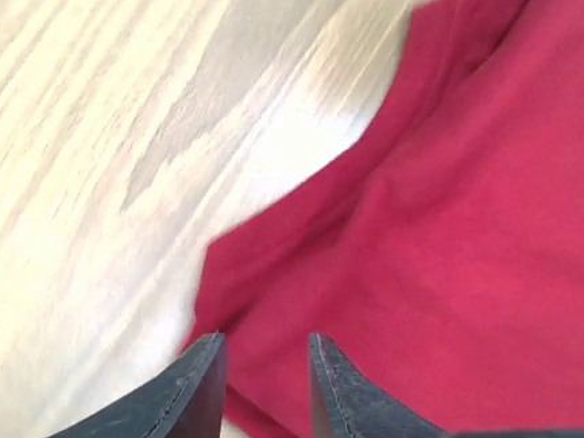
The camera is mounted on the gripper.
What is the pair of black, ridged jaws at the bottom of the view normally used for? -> They are used for gripping and picking up objects.
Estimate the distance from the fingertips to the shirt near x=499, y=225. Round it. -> That's about 16 centimeters.
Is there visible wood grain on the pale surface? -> Yes
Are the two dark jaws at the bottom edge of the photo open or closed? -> Open
